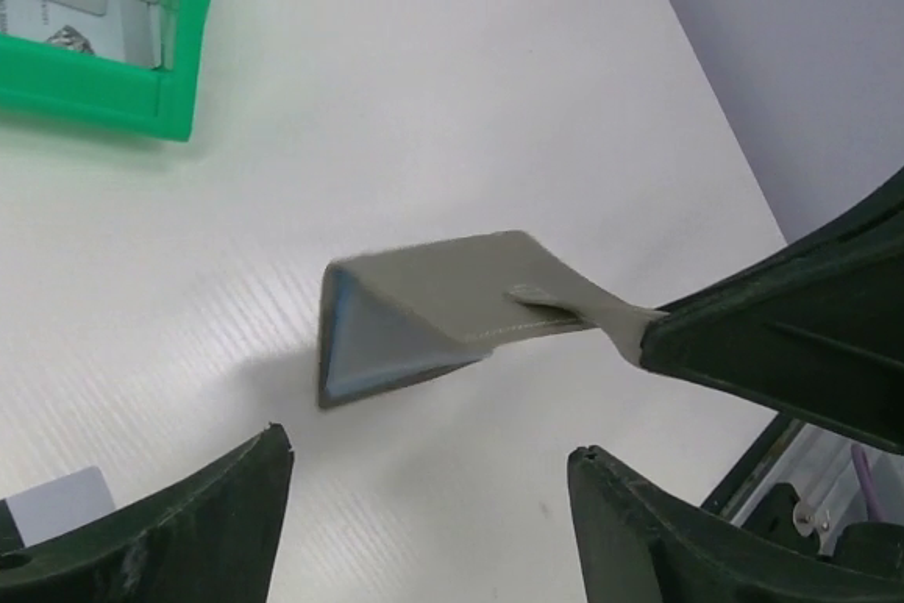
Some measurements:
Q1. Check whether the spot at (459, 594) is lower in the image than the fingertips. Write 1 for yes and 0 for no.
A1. 1

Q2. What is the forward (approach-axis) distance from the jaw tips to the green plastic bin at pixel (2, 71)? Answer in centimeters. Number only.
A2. 17.1

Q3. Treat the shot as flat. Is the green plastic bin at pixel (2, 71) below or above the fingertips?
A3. above

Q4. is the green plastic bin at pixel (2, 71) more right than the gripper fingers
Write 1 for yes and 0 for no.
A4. 0

